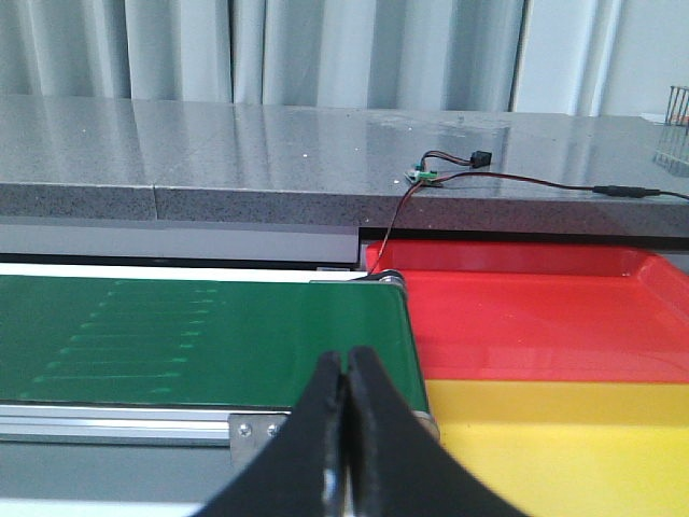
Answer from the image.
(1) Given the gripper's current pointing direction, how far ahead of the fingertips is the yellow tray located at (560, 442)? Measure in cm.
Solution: Roughly 20 centimetres
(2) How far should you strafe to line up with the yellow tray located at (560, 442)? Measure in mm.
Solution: 144 millimetres to the right
